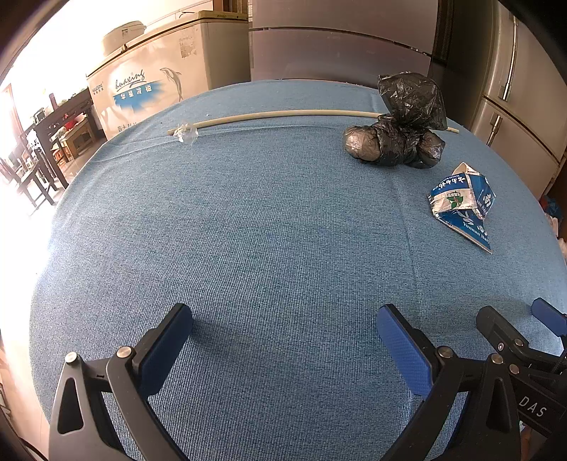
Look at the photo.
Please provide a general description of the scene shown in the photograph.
A rounded table with a fabric-like covering occupies most of the view, with a long thin stick, a knotted dark bag and a crumpled shiny wrapper towards its far side. Black gripper parts with padded tips are visible at the lower edge. A cardboard box, large cabinet-like or appliance-like surfaces and some wooden furniture appear in the background.
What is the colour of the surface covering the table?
Blue
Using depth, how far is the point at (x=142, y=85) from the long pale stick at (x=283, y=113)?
1.042 meters.
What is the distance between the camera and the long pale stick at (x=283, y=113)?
0.266 meters.
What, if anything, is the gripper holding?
It is not visibly holding anything.
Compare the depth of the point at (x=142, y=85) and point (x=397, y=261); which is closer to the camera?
Point (x=397, y=261).
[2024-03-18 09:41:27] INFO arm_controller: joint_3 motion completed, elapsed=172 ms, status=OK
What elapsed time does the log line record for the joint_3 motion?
172 ms
